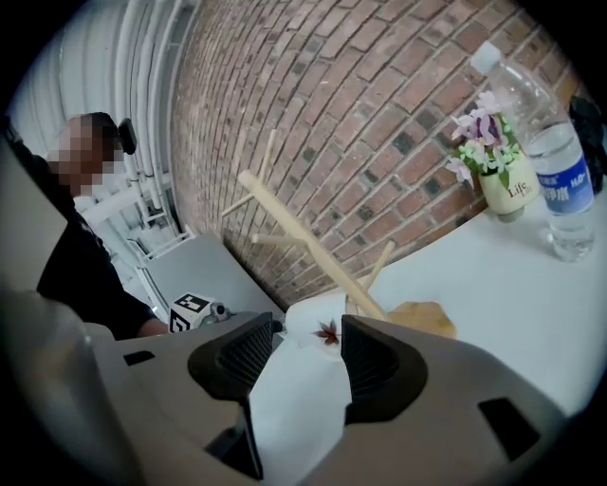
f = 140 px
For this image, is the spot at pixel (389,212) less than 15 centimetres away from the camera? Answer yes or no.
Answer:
No
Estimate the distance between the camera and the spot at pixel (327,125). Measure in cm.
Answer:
~31.3 centimetres
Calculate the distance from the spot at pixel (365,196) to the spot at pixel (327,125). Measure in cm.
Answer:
~21.6 centimetres
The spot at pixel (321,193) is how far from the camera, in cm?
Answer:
~42.6 centimetres
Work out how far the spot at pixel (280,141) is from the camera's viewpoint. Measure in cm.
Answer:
~40.7 centimetres
